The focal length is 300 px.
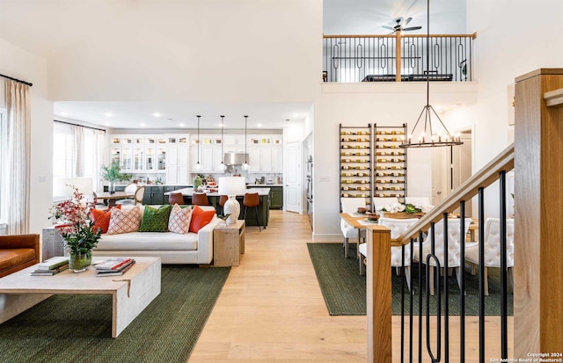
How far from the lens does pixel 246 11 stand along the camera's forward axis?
5586 millimetres

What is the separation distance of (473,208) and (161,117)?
24.5 feet

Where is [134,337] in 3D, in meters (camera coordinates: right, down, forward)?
(-1.15, 1.22, 2.32)

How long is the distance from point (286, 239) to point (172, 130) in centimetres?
602

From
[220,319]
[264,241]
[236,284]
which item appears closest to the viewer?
[220,319]

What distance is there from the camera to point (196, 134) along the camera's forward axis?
9.79m

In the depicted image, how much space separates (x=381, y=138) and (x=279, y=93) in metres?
2.16

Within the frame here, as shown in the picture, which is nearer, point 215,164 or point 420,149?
point 420,149

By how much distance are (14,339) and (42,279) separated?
0.46 m

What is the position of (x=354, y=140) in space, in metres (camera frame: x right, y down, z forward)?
(1.42, -0.80, 5.73)

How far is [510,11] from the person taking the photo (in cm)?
459

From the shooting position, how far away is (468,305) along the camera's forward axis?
2.90 m

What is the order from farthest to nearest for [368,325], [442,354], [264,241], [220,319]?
[264,241]
[220,319]
[442,354]
[368,325]

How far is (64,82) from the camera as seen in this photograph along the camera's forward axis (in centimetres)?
571

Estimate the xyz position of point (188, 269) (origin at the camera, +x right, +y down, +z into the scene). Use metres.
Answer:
(-1.25, 1.18, 4.00)

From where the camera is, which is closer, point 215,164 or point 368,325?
point 368,325

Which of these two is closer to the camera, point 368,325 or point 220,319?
point 368,325

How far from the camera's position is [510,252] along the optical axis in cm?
293

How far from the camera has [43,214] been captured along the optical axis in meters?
5.51

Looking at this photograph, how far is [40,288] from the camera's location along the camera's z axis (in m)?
2.37

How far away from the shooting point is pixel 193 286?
3395 mm

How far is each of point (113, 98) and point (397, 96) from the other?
18.1 feet

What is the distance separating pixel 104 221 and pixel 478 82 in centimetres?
682
